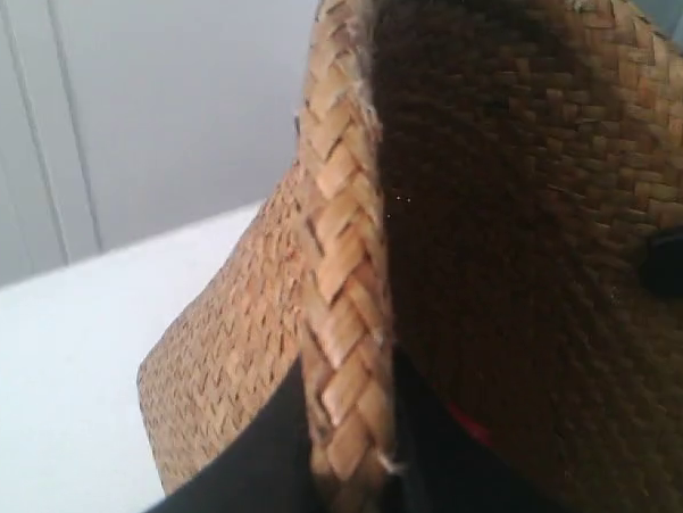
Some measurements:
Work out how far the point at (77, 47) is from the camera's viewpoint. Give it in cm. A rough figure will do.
About 54 cm from the camera.
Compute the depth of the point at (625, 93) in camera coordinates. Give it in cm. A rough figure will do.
17 cm.
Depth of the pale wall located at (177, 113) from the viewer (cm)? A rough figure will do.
64 cm or so.
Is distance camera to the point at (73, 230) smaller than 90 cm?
yes
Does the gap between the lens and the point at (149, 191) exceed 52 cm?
yes
